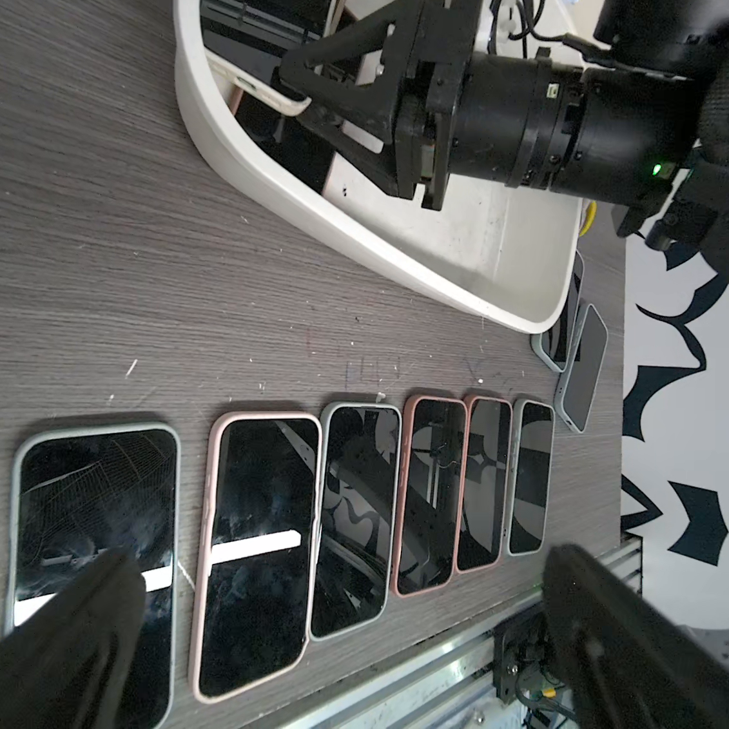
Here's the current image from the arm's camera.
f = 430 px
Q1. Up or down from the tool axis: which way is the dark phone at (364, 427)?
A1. down

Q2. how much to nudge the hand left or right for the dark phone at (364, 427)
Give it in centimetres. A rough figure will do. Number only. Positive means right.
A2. 2

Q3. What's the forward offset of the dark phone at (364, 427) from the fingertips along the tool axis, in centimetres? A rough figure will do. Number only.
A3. 19

